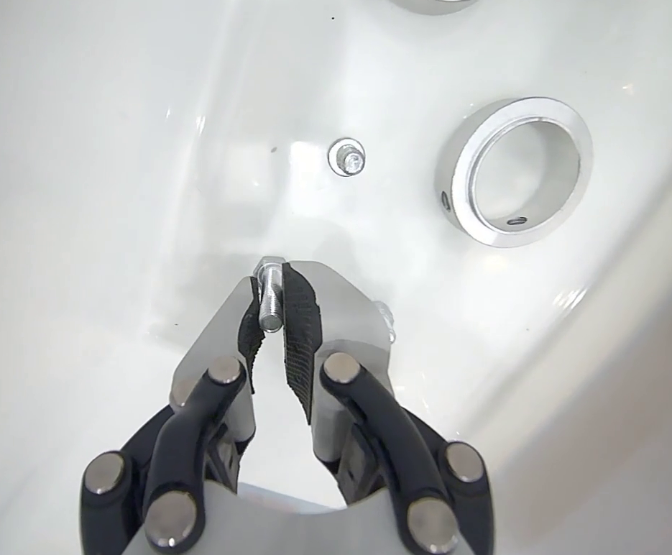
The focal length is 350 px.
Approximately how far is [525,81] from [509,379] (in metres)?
0.129

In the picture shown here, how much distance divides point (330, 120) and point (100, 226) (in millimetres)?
94

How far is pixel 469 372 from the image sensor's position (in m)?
0.169

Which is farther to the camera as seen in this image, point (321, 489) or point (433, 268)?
point (321, 489)

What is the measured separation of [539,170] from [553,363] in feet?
0.304

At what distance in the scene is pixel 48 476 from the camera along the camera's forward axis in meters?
0.178

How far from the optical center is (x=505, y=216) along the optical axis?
13.7cm

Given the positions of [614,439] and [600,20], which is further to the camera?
[614,439]

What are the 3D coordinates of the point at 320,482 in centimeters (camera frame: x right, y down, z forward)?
(-1.0, 11.7, 19.4)

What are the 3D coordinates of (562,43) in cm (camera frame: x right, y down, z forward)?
(7.5, -7.8, 11.7)

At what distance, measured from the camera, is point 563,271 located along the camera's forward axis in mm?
151

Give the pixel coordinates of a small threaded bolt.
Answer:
[269,303]

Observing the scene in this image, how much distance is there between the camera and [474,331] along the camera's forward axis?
15.9 cm

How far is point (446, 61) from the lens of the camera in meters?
0.115

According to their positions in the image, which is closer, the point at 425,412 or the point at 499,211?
the point at 499,211

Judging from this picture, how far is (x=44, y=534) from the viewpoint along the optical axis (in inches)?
7.90

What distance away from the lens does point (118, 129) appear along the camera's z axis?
11.2 cm

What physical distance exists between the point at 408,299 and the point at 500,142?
2.67 inches
